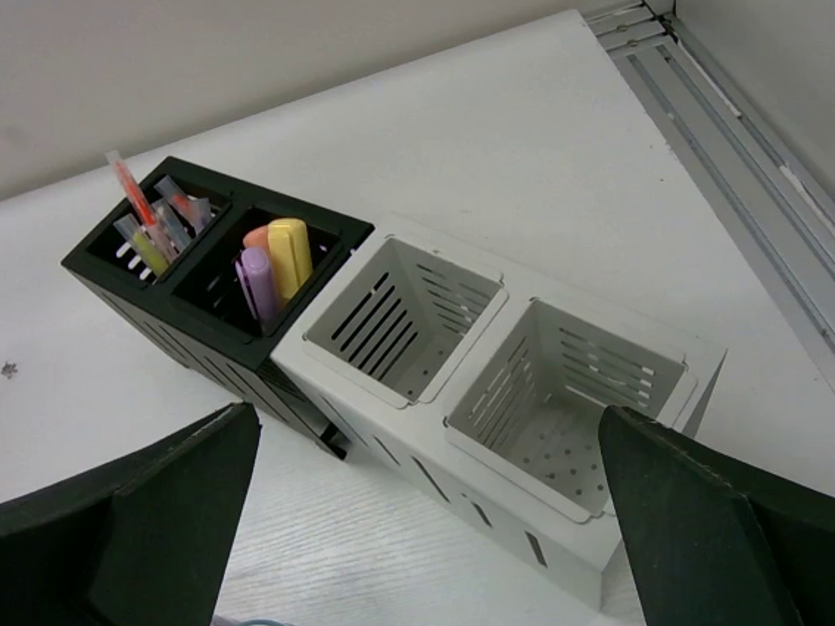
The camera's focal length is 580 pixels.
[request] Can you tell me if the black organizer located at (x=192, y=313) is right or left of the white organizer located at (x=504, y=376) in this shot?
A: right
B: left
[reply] B: left
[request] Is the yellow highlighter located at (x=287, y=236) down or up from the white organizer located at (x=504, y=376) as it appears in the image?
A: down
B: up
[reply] B: up
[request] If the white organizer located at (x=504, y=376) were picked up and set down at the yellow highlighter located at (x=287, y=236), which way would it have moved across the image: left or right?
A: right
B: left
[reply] B: left
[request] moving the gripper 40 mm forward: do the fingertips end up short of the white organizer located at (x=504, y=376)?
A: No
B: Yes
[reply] B: Yes
